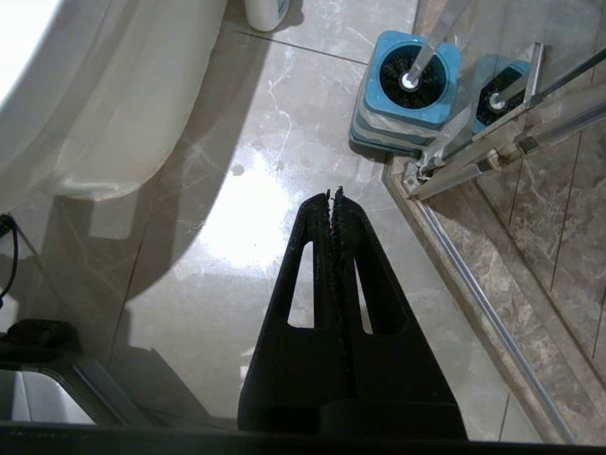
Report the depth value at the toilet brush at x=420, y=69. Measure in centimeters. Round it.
45cm
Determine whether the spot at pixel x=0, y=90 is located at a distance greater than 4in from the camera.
yep
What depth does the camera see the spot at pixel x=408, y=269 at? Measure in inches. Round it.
25in
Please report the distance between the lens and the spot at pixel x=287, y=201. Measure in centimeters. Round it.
63cm
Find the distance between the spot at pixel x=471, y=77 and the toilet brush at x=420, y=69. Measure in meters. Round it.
0.05m
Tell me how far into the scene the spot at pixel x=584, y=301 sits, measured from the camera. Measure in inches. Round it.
24in
